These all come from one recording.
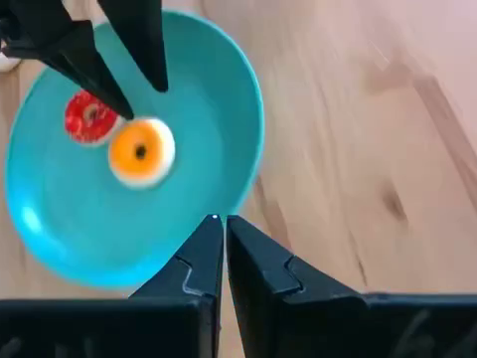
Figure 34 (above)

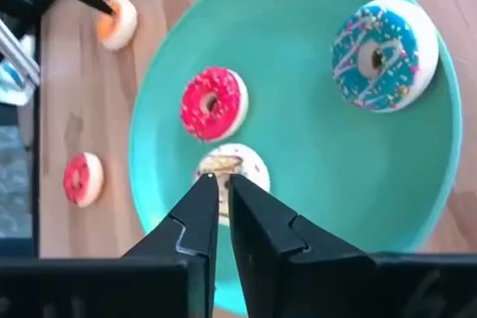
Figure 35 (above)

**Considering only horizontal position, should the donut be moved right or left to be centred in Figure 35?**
Left.

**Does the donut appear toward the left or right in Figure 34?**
Left.

